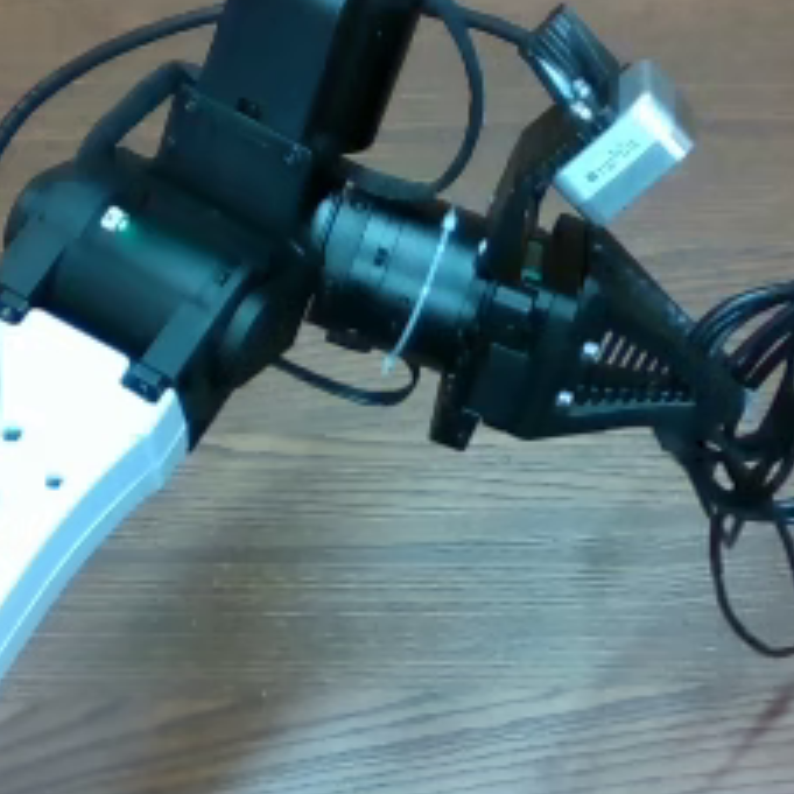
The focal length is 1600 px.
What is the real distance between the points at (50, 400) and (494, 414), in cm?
17.0
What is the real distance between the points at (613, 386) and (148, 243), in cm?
19.0
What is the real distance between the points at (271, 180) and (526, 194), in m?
0.109
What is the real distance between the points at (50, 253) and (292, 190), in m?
0.081
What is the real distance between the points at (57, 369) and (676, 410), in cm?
22.5
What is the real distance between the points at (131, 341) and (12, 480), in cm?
5.3
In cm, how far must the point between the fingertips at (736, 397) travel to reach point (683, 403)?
2.0
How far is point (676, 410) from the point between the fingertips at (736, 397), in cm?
2.2
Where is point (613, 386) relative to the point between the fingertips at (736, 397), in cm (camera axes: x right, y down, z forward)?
-4.1, -0.4, 1.0
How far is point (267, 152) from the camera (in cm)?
49.8
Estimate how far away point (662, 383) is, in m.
0.569
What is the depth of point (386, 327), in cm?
54.2
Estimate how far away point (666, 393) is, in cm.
56.2
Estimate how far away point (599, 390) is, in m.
0.575
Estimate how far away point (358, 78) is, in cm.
50.4
